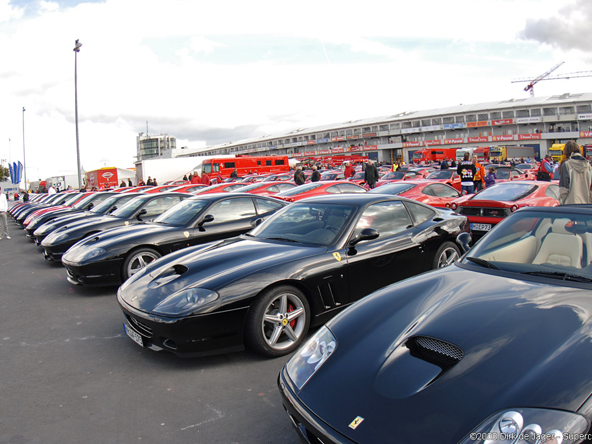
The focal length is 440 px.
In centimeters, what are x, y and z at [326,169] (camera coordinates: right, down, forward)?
(382, -660, 5521)

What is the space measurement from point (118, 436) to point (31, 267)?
26.2ft

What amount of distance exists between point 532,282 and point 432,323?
2.43ft

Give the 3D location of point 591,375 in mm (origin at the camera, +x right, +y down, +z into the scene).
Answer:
(1182, 616, 1769)

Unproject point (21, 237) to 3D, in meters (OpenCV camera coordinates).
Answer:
(-9.88, 0.56, 15.72)

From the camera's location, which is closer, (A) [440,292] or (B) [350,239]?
(A) [440,292]

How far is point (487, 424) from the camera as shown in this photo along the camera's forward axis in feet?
5.44

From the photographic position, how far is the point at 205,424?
294 centimetres

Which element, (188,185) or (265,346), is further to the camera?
(188,185)

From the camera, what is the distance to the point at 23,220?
60.3 feet

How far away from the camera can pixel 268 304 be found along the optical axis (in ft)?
12.4

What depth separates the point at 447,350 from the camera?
6.81 feet

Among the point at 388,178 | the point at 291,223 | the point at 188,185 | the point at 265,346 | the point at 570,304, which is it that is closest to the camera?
the point at 570,304

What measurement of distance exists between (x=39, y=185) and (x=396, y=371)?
82.7 m

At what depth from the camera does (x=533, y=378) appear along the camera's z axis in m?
1.79

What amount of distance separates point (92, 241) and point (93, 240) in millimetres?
22

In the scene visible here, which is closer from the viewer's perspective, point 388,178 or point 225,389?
point 225,389

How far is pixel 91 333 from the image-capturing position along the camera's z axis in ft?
16.1

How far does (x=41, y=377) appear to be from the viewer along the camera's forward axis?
12.6 ft

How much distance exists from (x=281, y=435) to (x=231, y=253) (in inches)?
77.5

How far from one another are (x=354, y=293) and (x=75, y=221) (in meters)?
8.27

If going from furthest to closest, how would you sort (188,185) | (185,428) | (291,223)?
(188,185) → (291,223) → (185,428)

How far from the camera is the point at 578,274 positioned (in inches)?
104
